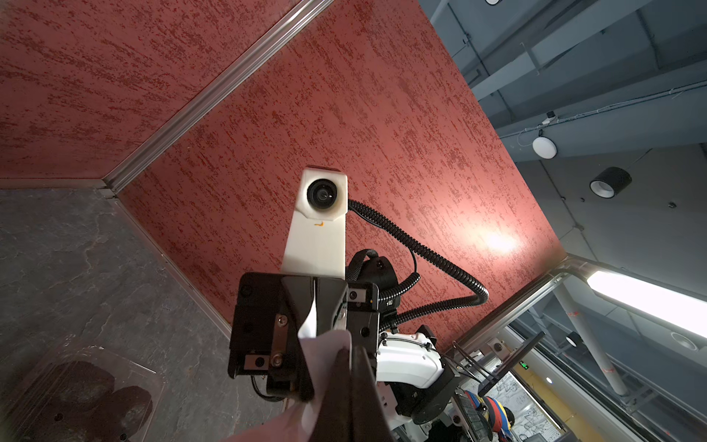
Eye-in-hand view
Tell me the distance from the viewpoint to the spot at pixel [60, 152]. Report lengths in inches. 19.5 in
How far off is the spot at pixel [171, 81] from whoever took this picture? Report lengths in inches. 21.5 in
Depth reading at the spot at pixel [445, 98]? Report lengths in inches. 27.8 in
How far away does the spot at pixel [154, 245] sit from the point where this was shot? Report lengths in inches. 25.4 in
